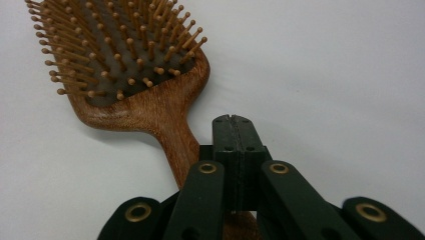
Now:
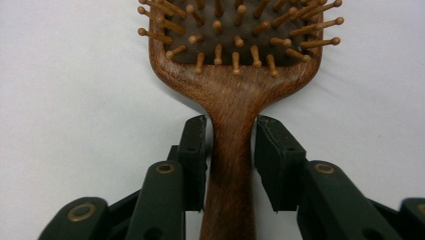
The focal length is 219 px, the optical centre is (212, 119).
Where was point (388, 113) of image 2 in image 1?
[274, 121]
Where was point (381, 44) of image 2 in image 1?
[258, 73]
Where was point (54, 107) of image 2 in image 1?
out of view
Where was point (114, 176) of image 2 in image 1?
[11, 213]
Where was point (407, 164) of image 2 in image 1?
[299, 160]
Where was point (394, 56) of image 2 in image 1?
[269, 80]
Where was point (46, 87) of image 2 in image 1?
out of view
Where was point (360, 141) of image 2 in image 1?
hidden
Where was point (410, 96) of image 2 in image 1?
[288, 106]
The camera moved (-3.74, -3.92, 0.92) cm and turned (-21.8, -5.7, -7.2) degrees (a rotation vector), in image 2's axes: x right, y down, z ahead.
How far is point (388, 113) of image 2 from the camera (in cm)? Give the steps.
In image 1: (274, 121)
Lens distortion: small
Without the rotation = (274, 121) rotated by (21.8, 5.7, 7.2) degrees = (308, 43)
Disparity in x = 308 - 388 = -80 px
Pixels from centre = 308 - 212 = 96 px
Depth = (focal length · move right - pixels from centre · move ahead) / disparity = (219 · (-3.74) - 96 · 0.92) / (-80) = (-819.06 - 88.32) / (-80) = -907.38 / (-80) = 11.3 cm
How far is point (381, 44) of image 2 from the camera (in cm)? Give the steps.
In image 1: (258, 73)
Lens distortion: small
Without the rotation = (258, 73) rotated by (21.8, 5.7, 7.2) degrees = (304, -20)
Disparity in x = 304 - 381 = -77 px
Pixels from centre = 304 - 212 = 92 px
Depth = (focal length · move right - pixels from centre · move ahead) / disparity = (219 · (-3.74) - 92 · 0.92) / (-77) = (-819.06 - 84.64) / (-77) = -903.7 / (-77) = 11.7 cm
